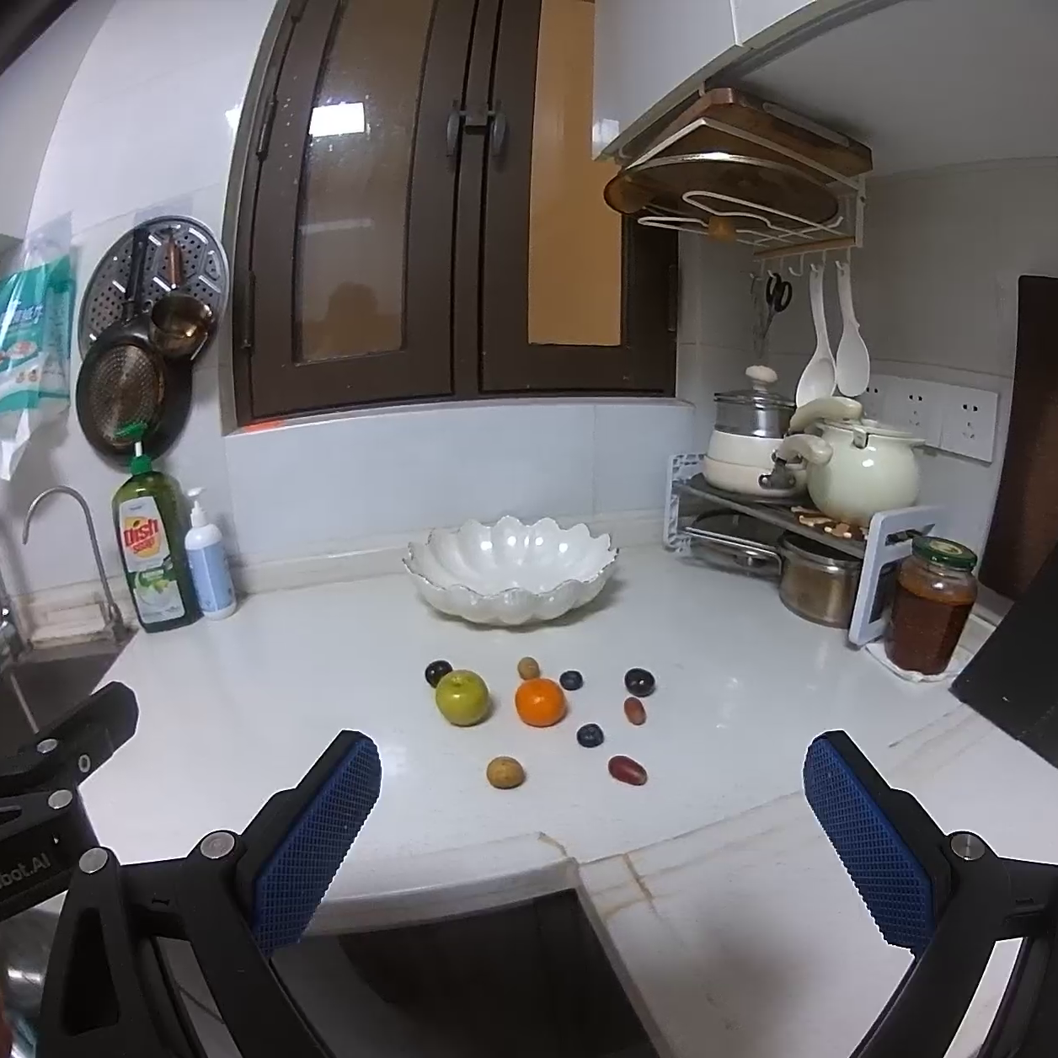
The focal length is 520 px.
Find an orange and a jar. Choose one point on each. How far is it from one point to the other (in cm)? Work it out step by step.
Orange: at (540, 702), depth ~ 44.4 cm
Jar: at (929, 605), depth ~ 48.5 cm
Offset in the image plane ~ 42.3 cm
Depth offset = 48.5 - 44.4 = 4.1 cm
Total distance = sqrt(offset in the image plane**2 + depth offset**2) = sqrt(42.3**2 + 4.1**2) = 42.5 cm
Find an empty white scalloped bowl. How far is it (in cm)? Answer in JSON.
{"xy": [510, 569], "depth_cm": 77.6}
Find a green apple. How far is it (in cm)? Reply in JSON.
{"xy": [462, 697], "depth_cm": 43.3}
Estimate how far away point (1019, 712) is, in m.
0.386
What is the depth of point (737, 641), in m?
0.605
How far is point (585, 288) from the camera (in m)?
0.811
